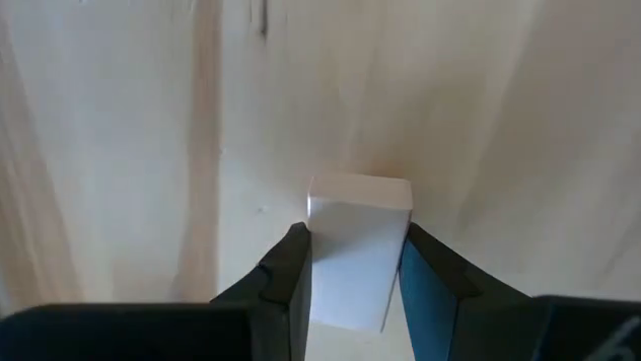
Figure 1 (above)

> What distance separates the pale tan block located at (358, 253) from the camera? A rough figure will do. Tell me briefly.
Approximately 0.10 metres.
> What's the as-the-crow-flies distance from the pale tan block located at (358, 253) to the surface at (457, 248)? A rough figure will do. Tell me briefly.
Somewhere around 0.05 metres.
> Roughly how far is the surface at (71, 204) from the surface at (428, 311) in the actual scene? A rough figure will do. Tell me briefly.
approx 0.13 metres
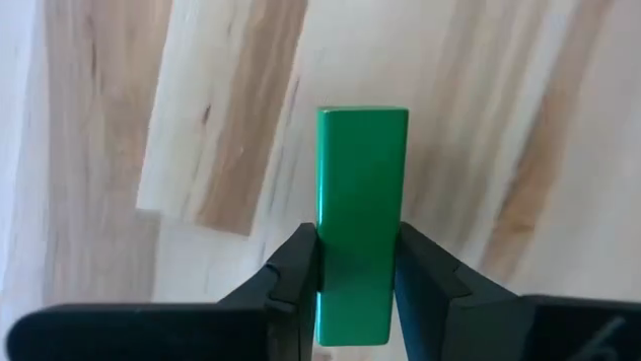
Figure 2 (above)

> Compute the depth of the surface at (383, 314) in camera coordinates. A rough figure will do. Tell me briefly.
0.09 metres or so.
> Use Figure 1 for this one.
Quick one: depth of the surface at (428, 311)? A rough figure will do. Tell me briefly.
Roughly 0.08 metres from the viewpoint.
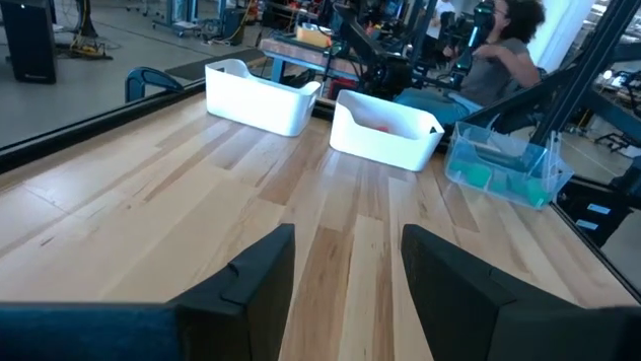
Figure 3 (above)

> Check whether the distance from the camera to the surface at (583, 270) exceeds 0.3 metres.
Yep.
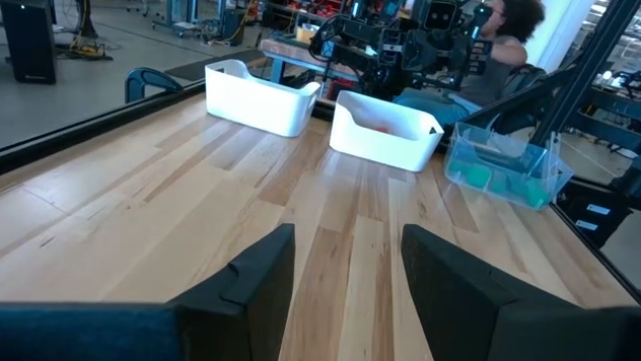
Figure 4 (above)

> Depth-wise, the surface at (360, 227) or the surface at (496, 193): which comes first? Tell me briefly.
Closer: the surface at (360, 227)
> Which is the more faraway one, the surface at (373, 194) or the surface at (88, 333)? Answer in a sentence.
The more distant is the surface at (373, 194).
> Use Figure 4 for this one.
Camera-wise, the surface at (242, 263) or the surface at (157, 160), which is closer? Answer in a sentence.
The surface at (242, 263) sits closer.
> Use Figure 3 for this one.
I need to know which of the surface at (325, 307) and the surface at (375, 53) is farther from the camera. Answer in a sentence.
The surface at (375, 53) is the farther one.
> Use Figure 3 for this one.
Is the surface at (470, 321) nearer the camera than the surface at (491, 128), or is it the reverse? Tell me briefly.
Closer: the surface at (470, 321)
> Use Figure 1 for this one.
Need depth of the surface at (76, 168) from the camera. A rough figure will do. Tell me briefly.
Roughly 0.11 metres.
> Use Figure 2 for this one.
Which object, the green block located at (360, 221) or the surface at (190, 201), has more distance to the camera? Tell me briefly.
Looks like the surface at (190, 201).
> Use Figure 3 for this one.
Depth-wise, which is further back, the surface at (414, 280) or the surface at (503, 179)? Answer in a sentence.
The surface at (503, 179) is the farther one.
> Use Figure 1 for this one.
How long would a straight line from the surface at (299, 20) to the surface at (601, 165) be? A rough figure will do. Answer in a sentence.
The distance is about 0.11 metres.
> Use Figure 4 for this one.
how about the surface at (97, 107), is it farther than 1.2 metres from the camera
Yep.
